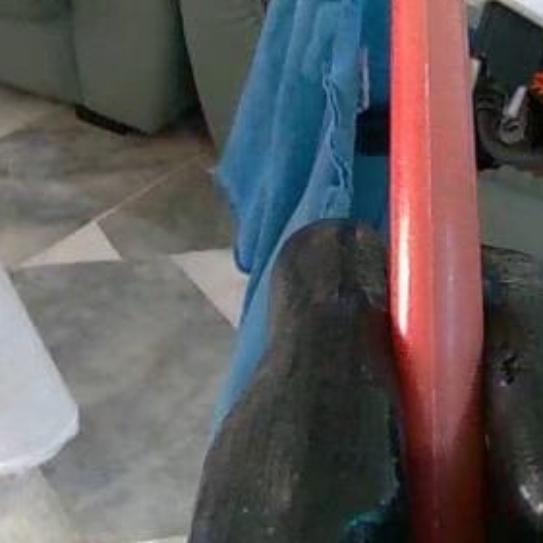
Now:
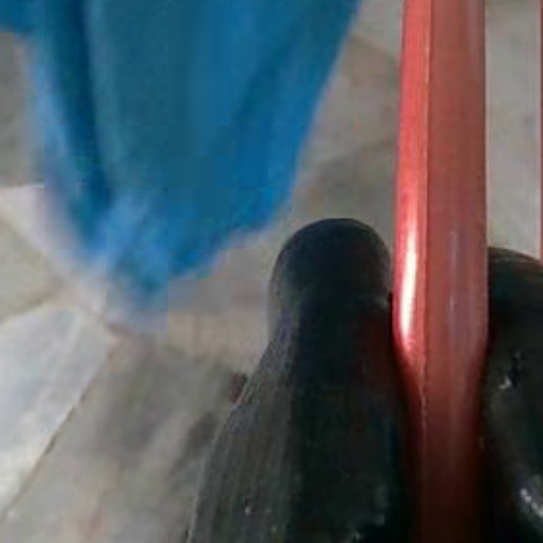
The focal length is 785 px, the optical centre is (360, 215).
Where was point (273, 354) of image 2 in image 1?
on the gripper
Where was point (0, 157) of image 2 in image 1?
[109, 512]
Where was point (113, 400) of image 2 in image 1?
out of view
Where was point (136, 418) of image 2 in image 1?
out of view
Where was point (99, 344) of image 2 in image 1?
out of view
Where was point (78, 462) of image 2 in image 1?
out of view
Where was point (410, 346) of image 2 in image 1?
on the gripper
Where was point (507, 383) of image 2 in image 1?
on the gripper
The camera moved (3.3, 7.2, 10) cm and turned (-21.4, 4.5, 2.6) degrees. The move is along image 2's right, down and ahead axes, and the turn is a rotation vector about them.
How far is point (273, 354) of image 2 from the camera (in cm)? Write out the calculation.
Match in image 1: it moves with the camera, so can't triangulate
Depth by eye ~ 7.0 cm
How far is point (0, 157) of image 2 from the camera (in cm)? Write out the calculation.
Match in image 1: (109, 512)
Lens distortion: small
Corrected for the turn = (109, 512) rotated by (21.4, -4.5, -2.6) degrees = (65, 221)
Shift in x = 65 - 0 = 65 px
Pixels from centre = 65 - 360 = -295 px
Depth = (focal length * move right - pixels from centre * move ahead) / shift = (785 * 3.3 - (-295) * 10) / 65 = (2590.5 - (-2950)) / 65 = 5540.5 / 65 = 85.2 cm
